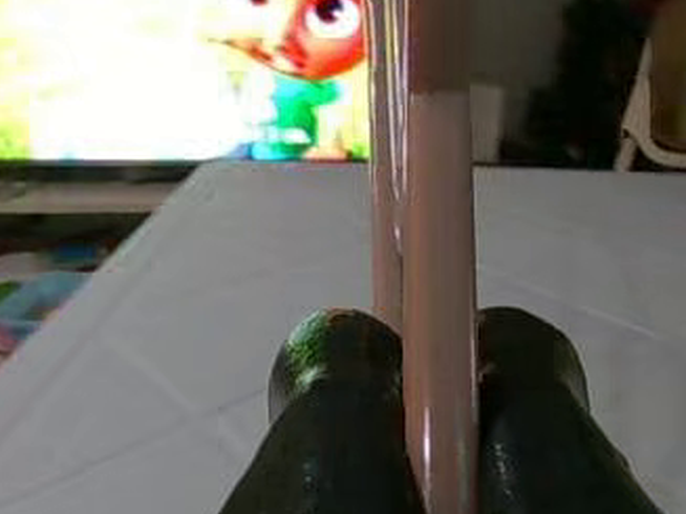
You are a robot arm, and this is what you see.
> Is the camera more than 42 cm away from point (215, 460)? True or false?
False
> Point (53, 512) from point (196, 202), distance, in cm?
Approximately 40.7 cm.
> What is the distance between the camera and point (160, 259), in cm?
Roughly 53.2 cm from the viewpoint.
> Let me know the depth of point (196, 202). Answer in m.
0.668 m.
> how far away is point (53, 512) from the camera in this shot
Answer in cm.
Somewhere near 28.2 cm.
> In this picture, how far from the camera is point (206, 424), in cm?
The camera is 33.8 cm from point (206, 424).
